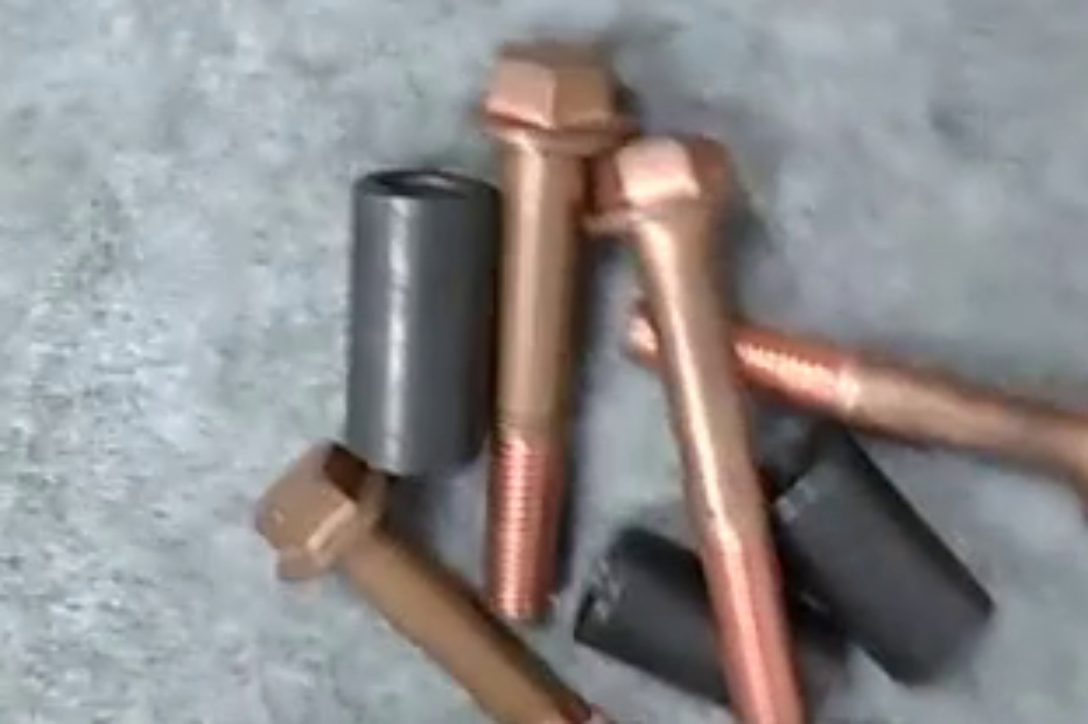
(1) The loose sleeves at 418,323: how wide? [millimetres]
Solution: approximately 17 mm
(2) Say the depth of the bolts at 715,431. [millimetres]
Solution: approximately 194 mm
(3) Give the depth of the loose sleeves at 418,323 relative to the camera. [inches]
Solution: approximately 7.4 in
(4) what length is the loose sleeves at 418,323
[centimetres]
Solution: approximately 3.7 cm
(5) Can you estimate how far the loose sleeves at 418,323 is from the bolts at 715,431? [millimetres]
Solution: approximately 38 mm
